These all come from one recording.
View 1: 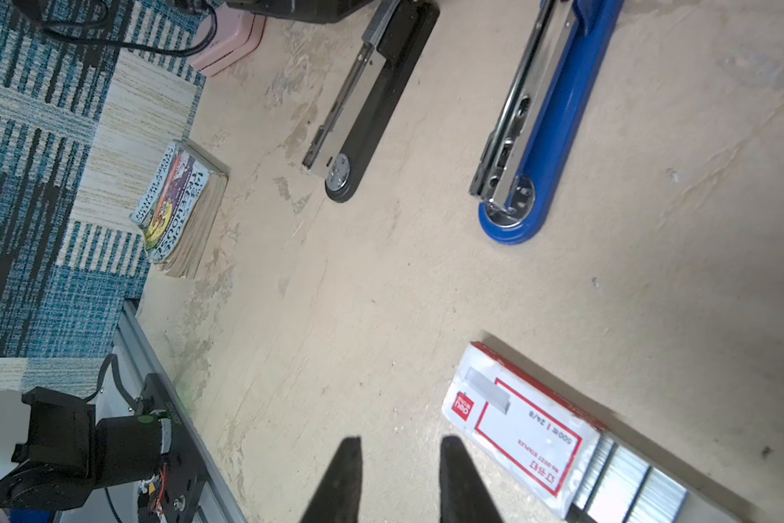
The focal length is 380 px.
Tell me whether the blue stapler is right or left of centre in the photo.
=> right
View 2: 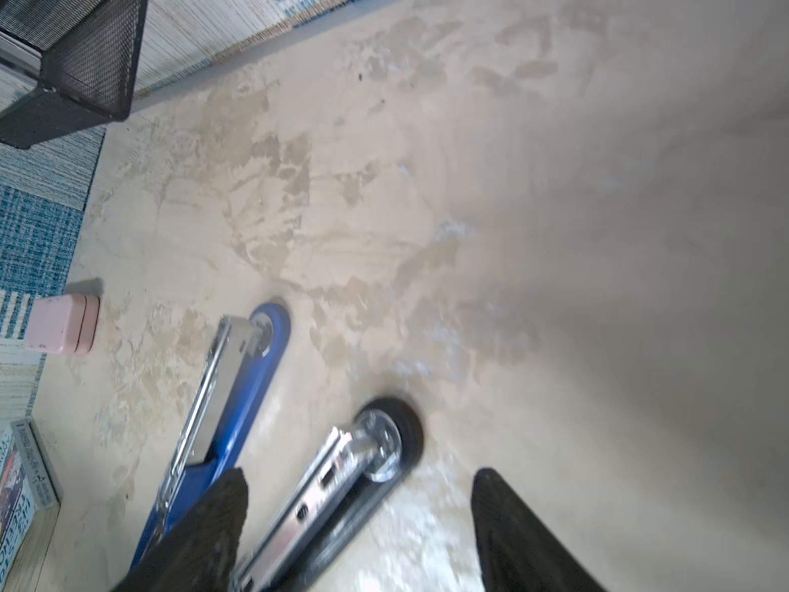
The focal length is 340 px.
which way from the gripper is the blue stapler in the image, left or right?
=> left
